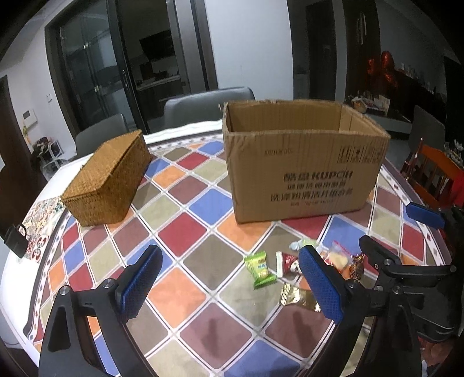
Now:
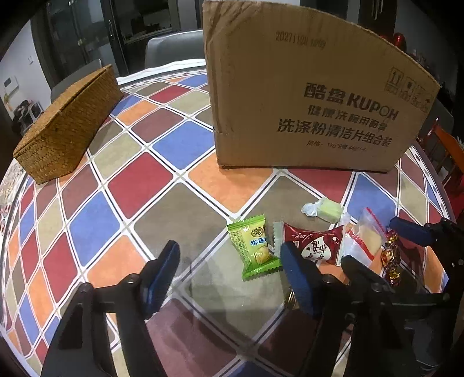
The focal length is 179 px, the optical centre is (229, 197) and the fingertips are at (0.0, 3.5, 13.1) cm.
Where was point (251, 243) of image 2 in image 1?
[257, 267]
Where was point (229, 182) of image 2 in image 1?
[243, 232]
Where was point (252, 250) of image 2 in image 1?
[258, 271]
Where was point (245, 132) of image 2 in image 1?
[251, 204]
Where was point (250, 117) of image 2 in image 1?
[253, 196]
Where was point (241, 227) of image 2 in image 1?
[252, 259]
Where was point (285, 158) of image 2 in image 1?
[278, 215]
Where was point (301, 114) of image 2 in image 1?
[283, 190]
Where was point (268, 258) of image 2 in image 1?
[268, 275]
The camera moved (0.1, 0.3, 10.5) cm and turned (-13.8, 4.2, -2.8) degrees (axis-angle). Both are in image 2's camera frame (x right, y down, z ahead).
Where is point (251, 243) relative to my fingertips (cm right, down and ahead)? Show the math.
Match in image 1: (257, 267)
Lens distortion: too large to triangulate
Depth by eye ≈ 12.8 cm
Right of the camera = (x − centre x) × depth ÷ focal length = (251 − 229) × 12.8 ÷ 179 = 1.6 cm
Down from the camera = (y − centre y) × depth ÷ focal length = (243 − 197) × 12.8 ÷ 179 = 3.3 cm
Offset = (right, down, depth) − fingertips = (1.6, 3.3, 12.8) − (0.0, 3.5, 13.1) = (1.6, -0.2, -0.3) cm
Between the fingers? yes
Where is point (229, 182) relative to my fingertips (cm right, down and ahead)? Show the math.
Match in image 1: (243, 232)
Lens distortion: small
Without the rotation = (243, 232) rotated by (13.8, -4.2, 2.8) degrees = (229, 189)
Parallax in y = 189 − 182 = 7 px, too small to triangulate
Depth by eye ≈ 17.3 cm
Right of the camera = (x − centre x) × depth ÷ focal length = (229 − 229) × 17.3 ÷ 179 = 0.0 cm
Down from the camera = (y − centre y) × depth ÷ focal length = (182 − 197) × 17.3 ÷ 179 = -1.4 cm
Offset = (right, down, depth) − fingertips = (0.0, -1.4, 17.3) − (0.0, 3.5, 13.1) = (0.0, -4.9, 4.2) cm
Between the fingers? no
